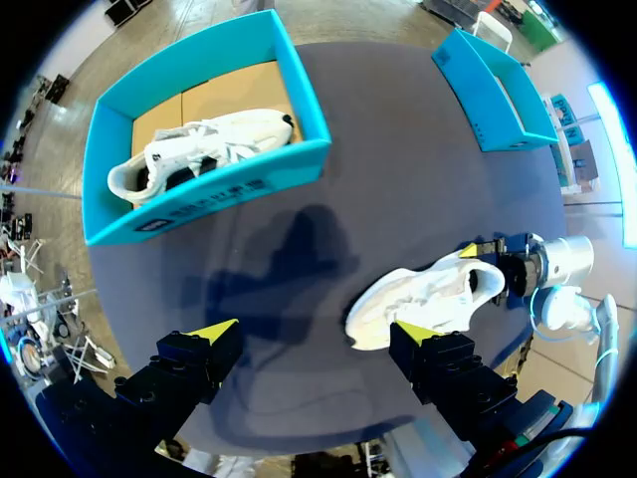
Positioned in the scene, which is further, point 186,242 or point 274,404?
point 274,404

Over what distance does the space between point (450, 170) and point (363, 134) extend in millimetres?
193

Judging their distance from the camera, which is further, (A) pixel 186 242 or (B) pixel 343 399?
(B) pixel 343 399

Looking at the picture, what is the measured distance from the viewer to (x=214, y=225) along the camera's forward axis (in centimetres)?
31.8

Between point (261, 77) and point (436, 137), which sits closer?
point (261, 77)

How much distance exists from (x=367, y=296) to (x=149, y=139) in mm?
518

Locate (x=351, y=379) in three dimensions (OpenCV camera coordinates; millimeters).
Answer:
(69, 268, 350)

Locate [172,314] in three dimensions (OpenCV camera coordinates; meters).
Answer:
(-0.276, 0.134, 0.318)

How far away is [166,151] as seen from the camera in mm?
200

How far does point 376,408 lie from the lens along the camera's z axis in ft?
1.181

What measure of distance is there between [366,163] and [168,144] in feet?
1.004

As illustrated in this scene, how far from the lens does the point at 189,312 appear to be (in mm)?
321

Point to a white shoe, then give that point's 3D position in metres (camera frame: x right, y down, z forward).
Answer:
[204,148], at (-0.143, -0.122, 0.222)

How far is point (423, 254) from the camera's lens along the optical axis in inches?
13.67

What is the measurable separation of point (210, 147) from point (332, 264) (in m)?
0.250

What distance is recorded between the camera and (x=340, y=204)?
33.2cm

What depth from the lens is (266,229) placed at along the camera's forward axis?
12.80 inches

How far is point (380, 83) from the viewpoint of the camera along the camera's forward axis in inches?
12.78
